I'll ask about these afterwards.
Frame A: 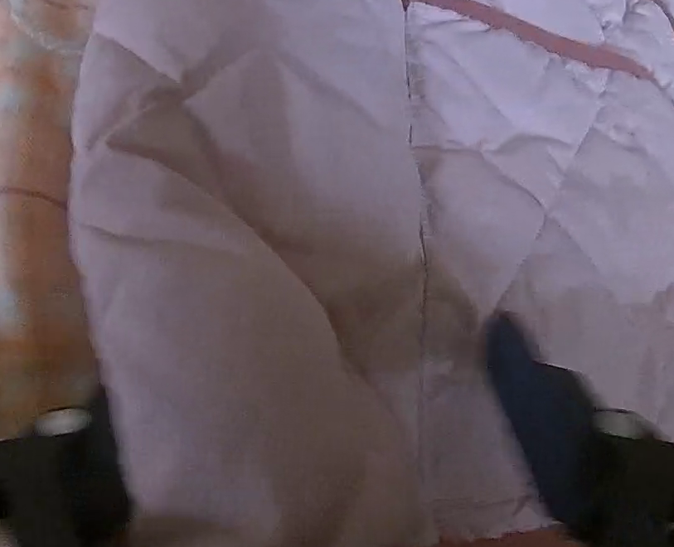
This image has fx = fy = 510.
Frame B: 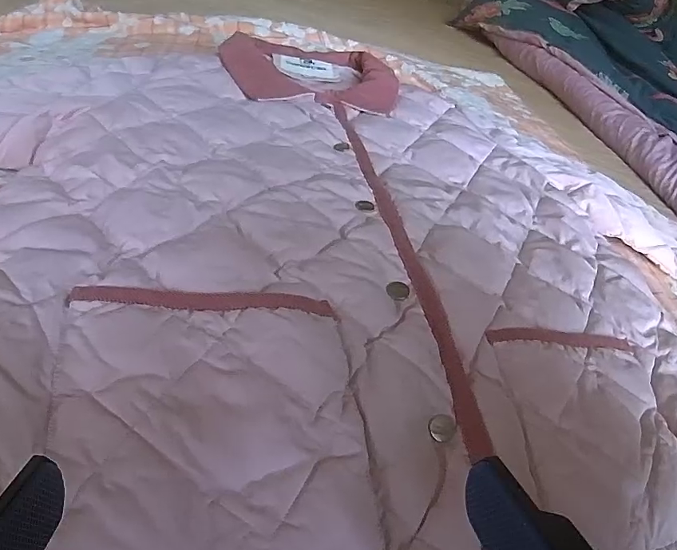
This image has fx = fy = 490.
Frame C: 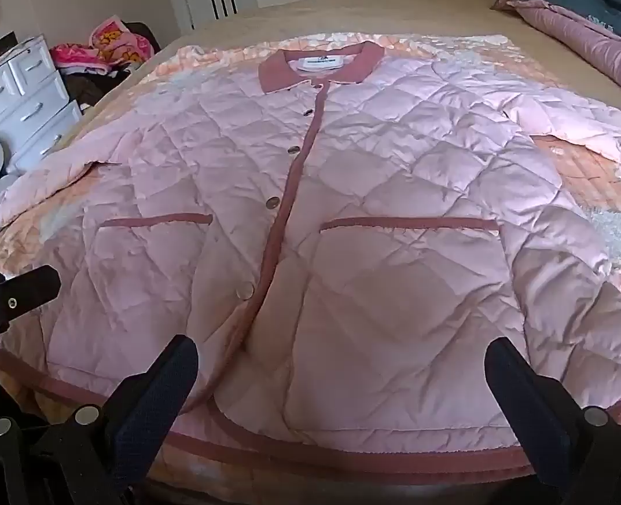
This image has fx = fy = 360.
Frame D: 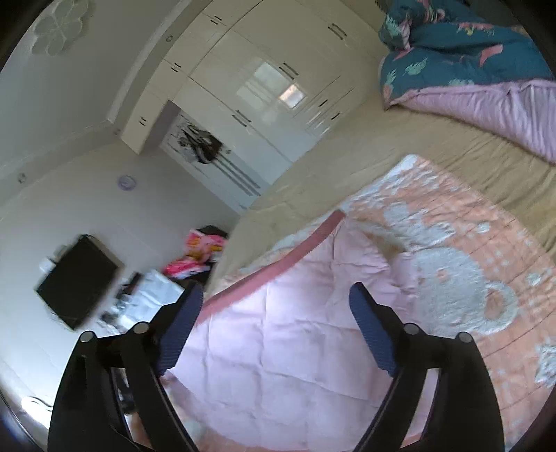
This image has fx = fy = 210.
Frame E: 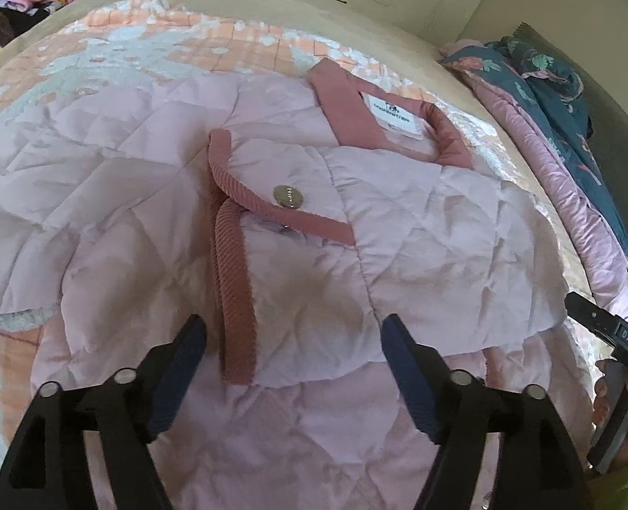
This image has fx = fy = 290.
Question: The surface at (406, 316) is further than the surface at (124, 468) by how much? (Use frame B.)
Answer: About 0.122 meters

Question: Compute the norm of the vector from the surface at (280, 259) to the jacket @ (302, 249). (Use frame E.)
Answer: About 0.013 meters

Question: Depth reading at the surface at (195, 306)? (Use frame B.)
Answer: About 0.251 meters

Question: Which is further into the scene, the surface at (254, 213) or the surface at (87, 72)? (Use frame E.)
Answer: The surface at (87, 72)

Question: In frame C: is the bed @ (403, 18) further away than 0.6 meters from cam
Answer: Yes

